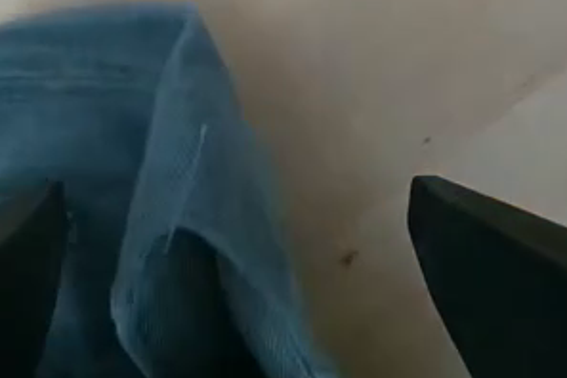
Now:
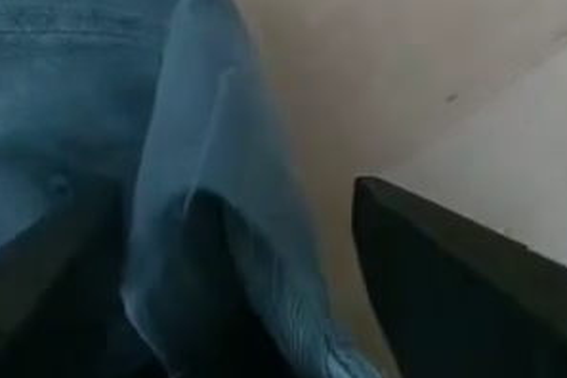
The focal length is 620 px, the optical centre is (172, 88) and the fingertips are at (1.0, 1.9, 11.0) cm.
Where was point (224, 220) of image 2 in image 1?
[214, 255]
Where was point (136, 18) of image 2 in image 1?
[134, 65]
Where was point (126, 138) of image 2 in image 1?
[125, 175]
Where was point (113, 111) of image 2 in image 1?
[113, 150]
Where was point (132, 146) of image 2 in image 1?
[128, 182]
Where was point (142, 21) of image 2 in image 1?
[139, 69]
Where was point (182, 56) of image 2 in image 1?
[177, 102]
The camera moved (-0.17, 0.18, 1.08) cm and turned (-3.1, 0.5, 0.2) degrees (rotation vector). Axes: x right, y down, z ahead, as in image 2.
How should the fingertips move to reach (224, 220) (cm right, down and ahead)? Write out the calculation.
Match in image 1: (214, 255)
Lens distortion: small
Corrected for the turn = (214, 255) rotated by (3.1, -0.5, -0.2) degrees = (209, 219)
Parallax in x = 209 − 224 = -15 px
Pixels from centre = 209 − 172 = 37 px
Depth = (focal length × move right − pixels from centre × move ahead) ÷ parallax = (620 × (-0.17) − 37 × 1.08) ÷ (-15) = (-105.4 − 39.96) ÷ (-15) = -145.36 ÷ (-15) = 9.7 cm
Right of the camera = (x − centre x) × depth ÷ focal length = (224 − 172) × 9.7 ÷ 620 = 0.8 cm
Down from the camera = (y − centre y) × depth ÷ focal length = (220 − 88) × 9.7 ÷ 620 = 2.1 cm
From the fingertips = (right, down, depth) − fingertips = (0.8, 2.1, 9.7) − (1.0, 1.9, 11.0) = (-0.2, 0.2, -1.3) cm
Is that point where the fingertips would close? yes
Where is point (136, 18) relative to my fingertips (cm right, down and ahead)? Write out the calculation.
Match in image 1: (134, 65)
Lens distortion: small, but the shift is too small to rely on once the turn is undone
Depth by eye ≈ 12.1 cm
Right of the camera = (x − centre x) × depth ÷ focal length = (136 − 172) × 12.1 ÷ 620 = -0.7 cm
Down from the camera = (y − centre y) × depth ÷ focal length = (18 − 88) × 12.1 ÷ 620 = -1.4 cm
From the fingertips = (right, down, depth) − fingertips = (-0.7, -1.4, 12.1) − (1.0, 1.9, 11.0) = (-1.7, -3.3, 1.1) cm
Is that point where the fingertips would close? no
